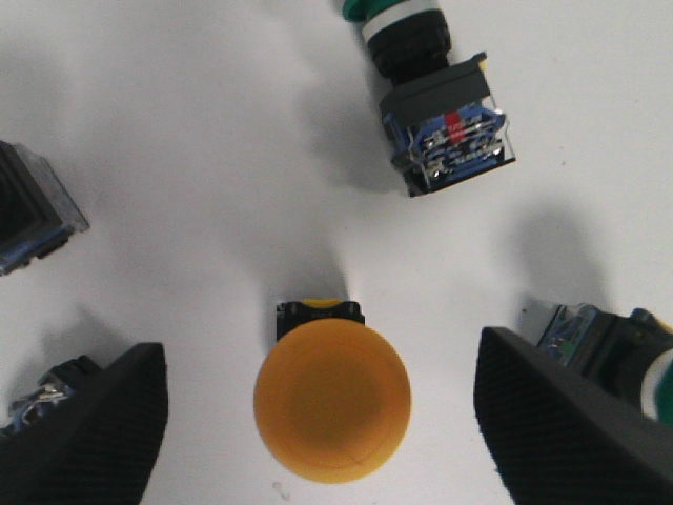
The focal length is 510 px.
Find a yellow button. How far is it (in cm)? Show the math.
Position in the image: (331, 402)
Edge pixels: (253, 391), (410, 391)
Span in the image = 410 − 253 = 157 px
True span ≈ 4.0 cm
Distance from the camera = focal length × true span / span in the image = 510 × 4.0 / 157 = 13.0 cm
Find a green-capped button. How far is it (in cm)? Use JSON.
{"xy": [436, 105], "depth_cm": 18.5}
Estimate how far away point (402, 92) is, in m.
0.186
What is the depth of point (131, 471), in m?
0.090
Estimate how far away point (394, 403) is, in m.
0.130
